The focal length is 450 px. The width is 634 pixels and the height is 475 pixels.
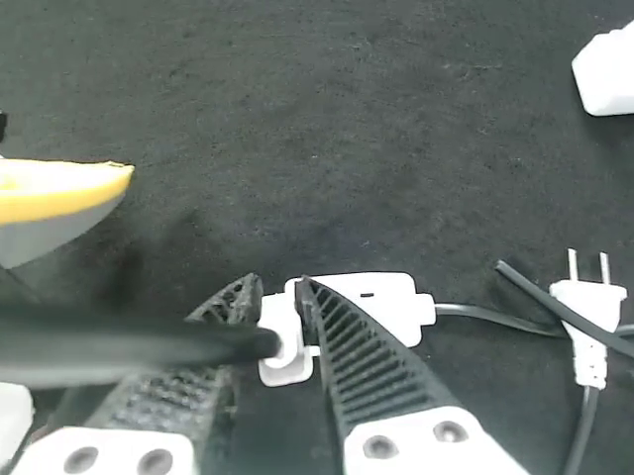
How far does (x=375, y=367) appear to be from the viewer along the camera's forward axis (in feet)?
0.306

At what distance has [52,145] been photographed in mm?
216

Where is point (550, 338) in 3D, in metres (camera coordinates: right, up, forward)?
(0.097, -0.044, 0.183)

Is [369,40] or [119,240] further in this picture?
[369,40]

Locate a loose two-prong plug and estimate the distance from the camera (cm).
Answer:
[589,298], 17.6 cm

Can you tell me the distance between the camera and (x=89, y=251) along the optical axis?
0.660 ft

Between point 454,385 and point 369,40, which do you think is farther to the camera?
point 369,40

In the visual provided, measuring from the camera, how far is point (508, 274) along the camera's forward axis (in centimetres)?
18.9

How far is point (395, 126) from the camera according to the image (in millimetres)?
210

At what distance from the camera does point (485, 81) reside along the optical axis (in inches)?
8.39

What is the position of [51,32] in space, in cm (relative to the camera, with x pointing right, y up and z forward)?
(-13.4, 10.3, 23.3)

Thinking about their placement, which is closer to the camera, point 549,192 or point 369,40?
point 549,192

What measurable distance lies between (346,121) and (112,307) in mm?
133

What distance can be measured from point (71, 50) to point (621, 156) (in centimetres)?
26.8

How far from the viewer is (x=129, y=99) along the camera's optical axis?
8.66 inches

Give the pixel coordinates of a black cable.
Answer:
(130, 346)

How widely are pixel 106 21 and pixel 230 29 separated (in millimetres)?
65

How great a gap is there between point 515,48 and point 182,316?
7.80 inches

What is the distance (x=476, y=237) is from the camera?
19.5cm
